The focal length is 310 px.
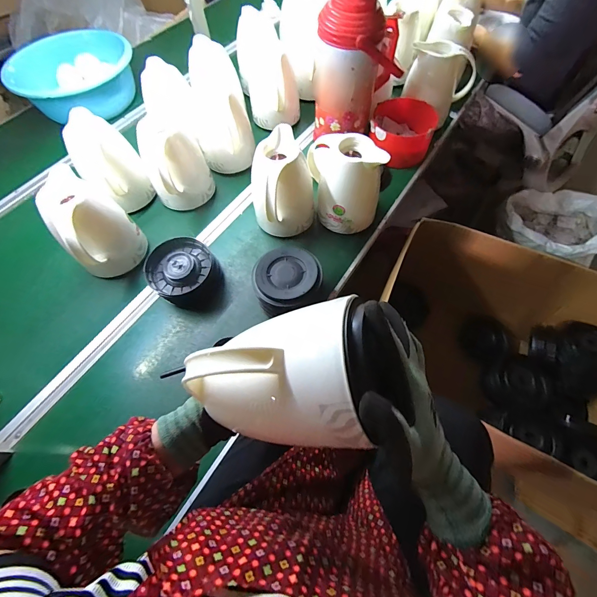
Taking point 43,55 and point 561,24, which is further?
point 561,24

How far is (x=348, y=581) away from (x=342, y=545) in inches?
4.57

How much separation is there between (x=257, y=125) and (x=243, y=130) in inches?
6.46

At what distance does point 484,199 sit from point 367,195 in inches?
48.47

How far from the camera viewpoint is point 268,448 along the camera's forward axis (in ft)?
1.572

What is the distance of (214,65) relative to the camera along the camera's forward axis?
828 mm

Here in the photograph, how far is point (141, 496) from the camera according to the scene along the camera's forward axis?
0.328 meters

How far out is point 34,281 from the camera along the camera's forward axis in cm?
65.2

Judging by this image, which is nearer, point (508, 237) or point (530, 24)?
point (530, 24)

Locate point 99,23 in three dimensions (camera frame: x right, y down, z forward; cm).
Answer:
(-61.4, -85.7, 97.1)

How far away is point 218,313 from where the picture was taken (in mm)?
664

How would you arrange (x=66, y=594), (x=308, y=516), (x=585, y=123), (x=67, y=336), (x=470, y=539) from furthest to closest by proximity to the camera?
(x=585, y=123) > (x=67, y=336) > (x=308, y=516) > (x=470, y=539) > (x=66, y=594)

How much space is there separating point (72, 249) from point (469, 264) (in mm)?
927

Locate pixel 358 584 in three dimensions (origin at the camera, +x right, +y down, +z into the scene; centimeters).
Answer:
(5.4, 25.3, 28.7)

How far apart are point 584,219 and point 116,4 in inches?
78.48

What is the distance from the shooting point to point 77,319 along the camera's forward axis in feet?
2.065

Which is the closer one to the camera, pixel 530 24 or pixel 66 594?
pixel 66 594

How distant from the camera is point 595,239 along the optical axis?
1108 millimetres

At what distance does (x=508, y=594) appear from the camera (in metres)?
0.244

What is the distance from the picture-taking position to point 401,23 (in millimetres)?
868

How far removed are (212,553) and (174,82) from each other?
37.15 inches

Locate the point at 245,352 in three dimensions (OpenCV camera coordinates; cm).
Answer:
(-4.7, 4.8, 28.9)

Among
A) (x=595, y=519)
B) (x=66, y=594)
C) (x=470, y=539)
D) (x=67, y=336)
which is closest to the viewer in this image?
(x=66, y=594)
